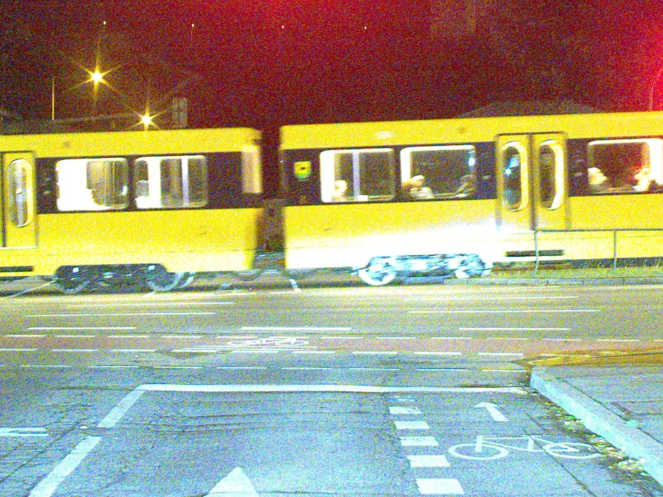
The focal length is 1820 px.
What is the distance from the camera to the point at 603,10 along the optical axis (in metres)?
67.2

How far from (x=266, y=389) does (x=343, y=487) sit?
600 cm

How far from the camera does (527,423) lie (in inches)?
526

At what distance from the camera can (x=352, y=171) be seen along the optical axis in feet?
130

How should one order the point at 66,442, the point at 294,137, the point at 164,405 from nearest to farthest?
1. the point at 66,442
2. the point at 164,405
3. the point at 294,137

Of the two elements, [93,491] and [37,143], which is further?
[37,143]

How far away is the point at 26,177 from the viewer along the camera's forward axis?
38610 mm

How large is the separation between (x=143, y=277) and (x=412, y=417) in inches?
1011

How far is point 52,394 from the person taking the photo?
1533cm

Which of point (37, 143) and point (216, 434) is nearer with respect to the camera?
point (216, 434)

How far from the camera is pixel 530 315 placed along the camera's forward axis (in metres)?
27.4

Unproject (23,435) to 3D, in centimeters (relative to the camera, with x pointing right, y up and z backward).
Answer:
(-211, -127, -1246)

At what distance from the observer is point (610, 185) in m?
37.7

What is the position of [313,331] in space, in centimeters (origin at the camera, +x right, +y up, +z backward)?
(-24, -109, -2412)

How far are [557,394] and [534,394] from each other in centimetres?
37

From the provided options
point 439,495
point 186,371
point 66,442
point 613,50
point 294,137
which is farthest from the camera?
point 613,50

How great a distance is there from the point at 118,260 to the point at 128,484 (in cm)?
2849

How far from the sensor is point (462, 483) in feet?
34.0

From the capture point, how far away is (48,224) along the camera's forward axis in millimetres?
38700

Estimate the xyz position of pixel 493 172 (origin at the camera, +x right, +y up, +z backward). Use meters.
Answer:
(3.35, 1.56, -37.67)

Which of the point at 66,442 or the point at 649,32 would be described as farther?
the point at 649,32

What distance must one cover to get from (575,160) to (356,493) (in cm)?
2813

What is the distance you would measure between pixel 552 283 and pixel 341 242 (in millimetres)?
4908
